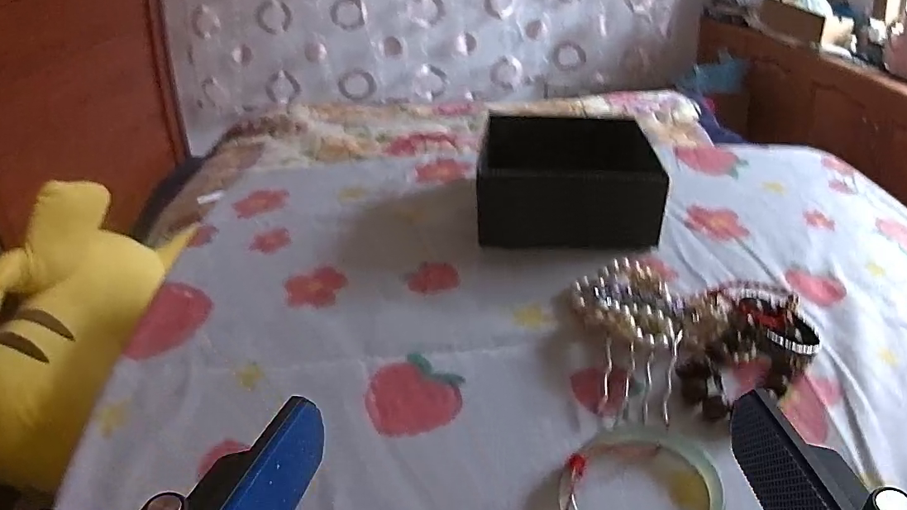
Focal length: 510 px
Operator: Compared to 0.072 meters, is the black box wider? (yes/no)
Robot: yes
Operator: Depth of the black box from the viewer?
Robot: The black box sits about 0.321 meters away.
